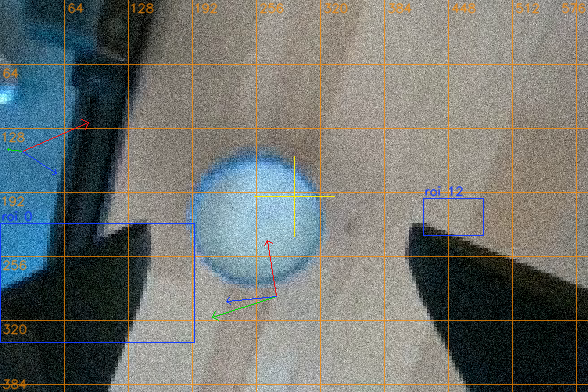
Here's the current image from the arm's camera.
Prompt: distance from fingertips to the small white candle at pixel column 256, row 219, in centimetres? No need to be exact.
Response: 7 cm.

